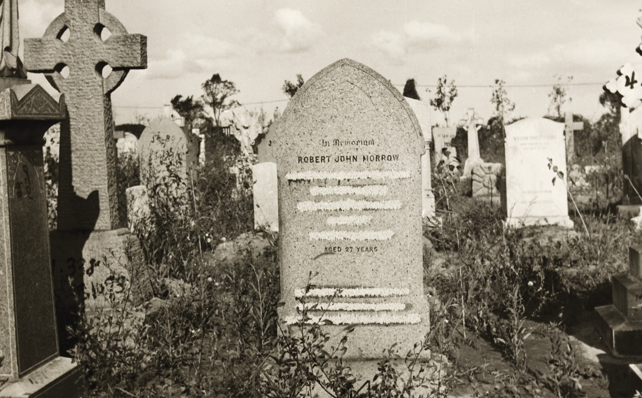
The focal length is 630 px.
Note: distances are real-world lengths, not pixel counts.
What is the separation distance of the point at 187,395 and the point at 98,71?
2986 mm

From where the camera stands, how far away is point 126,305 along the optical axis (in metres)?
4.58

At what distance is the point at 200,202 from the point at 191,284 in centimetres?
260

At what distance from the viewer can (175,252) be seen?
612cm

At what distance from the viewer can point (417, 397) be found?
138 inches

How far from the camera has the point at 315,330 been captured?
3.22 m

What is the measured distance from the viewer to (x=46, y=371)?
11.3ft

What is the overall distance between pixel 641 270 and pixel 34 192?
400cm

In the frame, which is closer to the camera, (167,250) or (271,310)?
(271,310)

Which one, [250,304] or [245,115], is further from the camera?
[245,115]

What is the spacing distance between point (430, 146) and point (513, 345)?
48.2ft

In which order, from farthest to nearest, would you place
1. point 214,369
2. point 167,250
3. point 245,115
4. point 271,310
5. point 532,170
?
point 245,115, point 532,170, point 167,250, point 271,310, point 214,369

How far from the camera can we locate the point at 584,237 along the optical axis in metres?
7.85

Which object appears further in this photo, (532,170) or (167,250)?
(532,170)

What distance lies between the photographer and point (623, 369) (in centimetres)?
429

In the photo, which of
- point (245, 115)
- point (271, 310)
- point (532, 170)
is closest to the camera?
point (271, 310)

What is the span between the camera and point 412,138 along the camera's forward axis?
3.82 metres

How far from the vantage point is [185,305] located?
15.0 feet

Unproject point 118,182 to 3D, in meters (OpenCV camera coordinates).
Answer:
(-2.49, -0.21, 7.82)

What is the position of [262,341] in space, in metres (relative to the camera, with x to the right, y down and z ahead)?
(-0.37, 0.92, 4.08)

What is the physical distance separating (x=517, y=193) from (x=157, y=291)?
22.1ft

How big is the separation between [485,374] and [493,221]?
4.94 m

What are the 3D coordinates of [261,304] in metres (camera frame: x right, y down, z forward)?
(-0.40, 0.71, 4.29)
